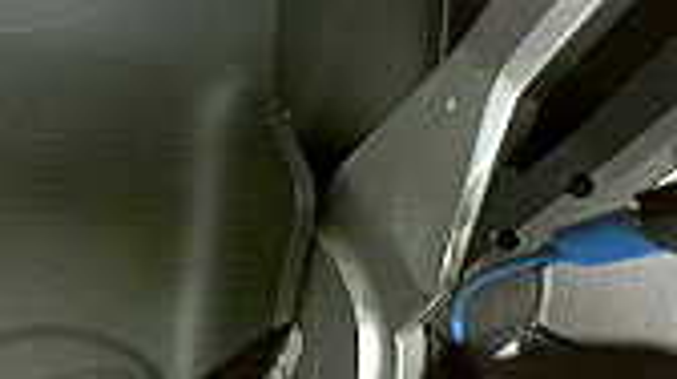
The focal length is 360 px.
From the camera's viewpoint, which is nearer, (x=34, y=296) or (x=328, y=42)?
(x=34, y=296)

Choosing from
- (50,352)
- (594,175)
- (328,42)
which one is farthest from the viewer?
(328,42)

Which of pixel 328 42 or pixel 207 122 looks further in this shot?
pixel 328 42

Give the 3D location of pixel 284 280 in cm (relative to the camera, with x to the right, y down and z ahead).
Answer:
(-2.3, 3.7, 16.7)

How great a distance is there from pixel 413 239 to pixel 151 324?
0.128 metres

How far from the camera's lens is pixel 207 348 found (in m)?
0.186

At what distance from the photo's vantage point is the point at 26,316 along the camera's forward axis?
138mm

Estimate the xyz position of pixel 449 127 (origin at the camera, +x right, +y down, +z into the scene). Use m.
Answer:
(0.046, -0.029, 0.143)

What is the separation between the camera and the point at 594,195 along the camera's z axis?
0.122 metres

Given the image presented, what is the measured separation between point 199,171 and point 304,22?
12.1 centimetres

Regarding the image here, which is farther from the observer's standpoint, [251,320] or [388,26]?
[388,26]

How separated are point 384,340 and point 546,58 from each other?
0.406 ft

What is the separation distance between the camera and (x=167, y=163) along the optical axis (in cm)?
15.9

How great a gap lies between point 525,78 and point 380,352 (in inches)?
4.78

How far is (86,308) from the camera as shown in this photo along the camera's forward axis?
0.498ft

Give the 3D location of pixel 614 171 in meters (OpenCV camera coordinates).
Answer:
(0.092, -0.009, 0.117)

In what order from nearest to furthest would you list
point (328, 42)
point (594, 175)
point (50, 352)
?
1. point (594, 175)
2. point (50, 352)
3. point (328, 42)

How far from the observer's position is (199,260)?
176mm

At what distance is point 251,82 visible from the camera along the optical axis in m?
0.173

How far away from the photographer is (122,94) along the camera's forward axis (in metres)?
0.142

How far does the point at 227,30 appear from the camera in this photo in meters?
0.162

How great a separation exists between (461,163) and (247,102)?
0.100m

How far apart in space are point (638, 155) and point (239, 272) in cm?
16.2
